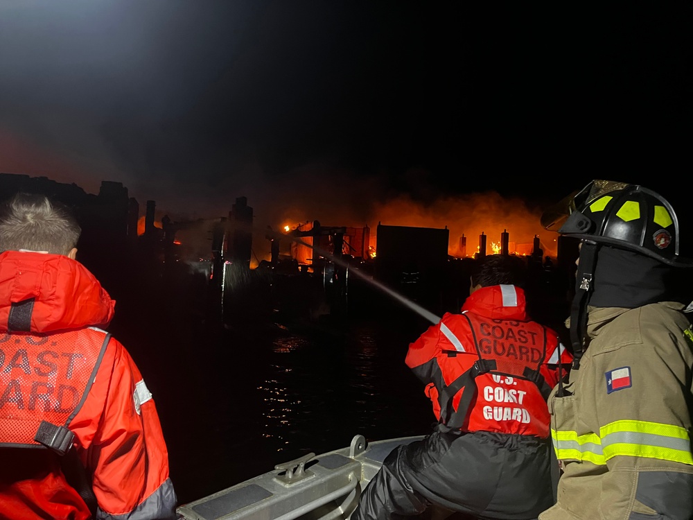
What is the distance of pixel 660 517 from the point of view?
3.94ft

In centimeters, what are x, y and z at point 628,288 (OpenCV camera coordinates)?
(95, 10, 156)

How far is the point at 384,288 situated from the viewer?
23.9 metres

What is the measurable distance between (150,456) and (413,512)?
159 cm

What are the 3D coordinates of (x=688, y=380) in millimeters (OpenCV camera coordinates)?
(991, 348, 1334)

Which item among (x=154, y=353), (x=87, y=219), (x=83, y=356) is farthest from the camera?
(x=87, y=219)

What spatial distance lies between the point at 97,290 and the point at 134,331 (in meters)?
16.5

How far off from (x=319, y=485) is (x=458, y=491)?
926 millimetres

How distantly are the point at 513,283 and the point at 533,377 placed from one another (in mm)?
599

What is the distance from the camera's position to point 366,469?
321cm

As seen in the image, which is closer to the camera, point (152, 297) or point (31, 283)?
point (31, 283)

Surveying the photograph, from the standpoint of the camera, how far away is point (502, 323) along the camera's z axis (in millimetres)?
2486

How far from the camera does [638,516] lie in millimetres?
1230

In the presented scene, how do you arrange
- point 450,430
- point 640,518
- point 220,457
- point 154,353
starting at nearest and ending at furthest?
point 640,518, point 450,430, point 220,457, point 154,353

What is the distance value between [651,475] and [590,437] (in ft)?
0.79

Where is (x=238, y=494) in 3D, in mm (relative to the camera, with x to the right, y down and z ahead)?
(-599, 1303, 2559)

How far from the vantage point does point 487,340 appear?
2408mm

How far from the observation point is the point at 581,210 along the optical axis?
188 cm

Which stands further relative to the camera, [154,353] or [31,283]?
[154,353]

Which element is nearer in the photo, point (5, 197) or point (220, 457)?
point (220, 457)

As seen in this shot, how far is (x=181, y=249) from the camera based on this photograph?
40.3m

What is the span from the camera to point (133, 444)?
1509mm

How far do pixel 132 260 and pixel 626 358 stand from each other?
129 ft
